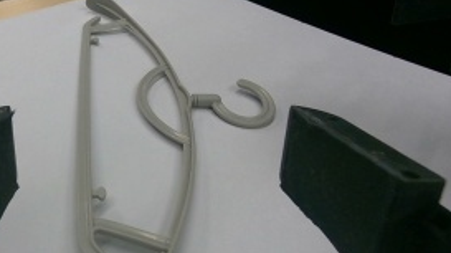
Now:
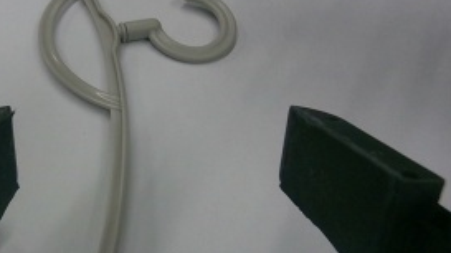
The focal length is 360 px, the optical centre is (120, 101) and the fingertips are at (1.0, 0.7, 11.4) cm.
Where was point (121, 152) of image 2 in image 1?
[190, 170]
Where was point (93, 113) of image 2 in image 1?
[172, 147]
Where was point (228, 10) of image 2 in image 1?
[269, 96]
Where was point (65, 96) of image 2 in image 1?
[153, 133]
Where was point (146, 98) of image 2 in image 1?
[208, 143]
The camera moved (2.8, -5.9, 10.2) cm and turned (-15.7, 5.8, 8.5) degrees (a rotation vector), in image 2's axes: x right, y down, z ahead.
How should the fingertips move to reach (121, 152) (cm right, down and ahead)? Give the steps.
In image 1: (190, 170)
Lens distortion: small
Without the rotation = (190, 170) rotated by (15.7, -5.8, -8.5) degrees = (154, 62)
Disparity in y = 62 - 152 = -90 px
Pixels from centre = 62 - 101 = -39 px
Depth = (focal length * move down - pixels from centre * move ahead) / disparity = (360 * (-5.9) - (-39) * 10.2) / (-90) = (-2124 - (-397.8)) / (-90) = -1726.2 / (-90) = 19.2 cm
Right of the camera = (x - centre x) * depth / focal length = (121 - 120) * 19.2 / 360 = 0.1 cm
Down from the camera = (y - centre y) * depth / focal length = (152 - 101) * 19.2 / 360 = 2.7 cm
From the fingertips = (right, down, depth) - fingertips = (0.1, 2.7, 19.2) - (1.0, 0.7, 11.4) = (-0.9, 2.0, 7.8) cm
Between the fingers? no
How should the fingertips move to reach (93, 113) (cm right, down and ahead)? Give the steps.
In image 1: (172, 147)
Lens distortion: small
Without the rotation = (172, 147) rotated by (15.7, -5.8, -8.5) degrees = (134, 43)
Disparity in y = 43 - 113 = -70 px
Pixels from centre = 43 - 101 = -58 px
Depth = (focal length * move down - pixels from centre * move ahead) / disparity = (360 * (-5.9) - (-58) * 10.2) / (-70) = (-2124 - (-591.6)) / (-70) = -1532.4 / (-70) = 21.9 cm
Right of the camera = (x - centre x) * depth / focal length = (93 - 120) * 21.9 / 360 = -1.6 cm
Down from the camera = (y - centre y) * depth / focal length = (113 - 101) * 21.9 / 360 = 0.7 cm
From the fingertips = (right, down, depth) - fingertips = (-1.6, 0.7, 21.9) - (1.0, 0.7, 11.4) = (-2.6, 0.0, 10.5) cm
Between the fingers? no
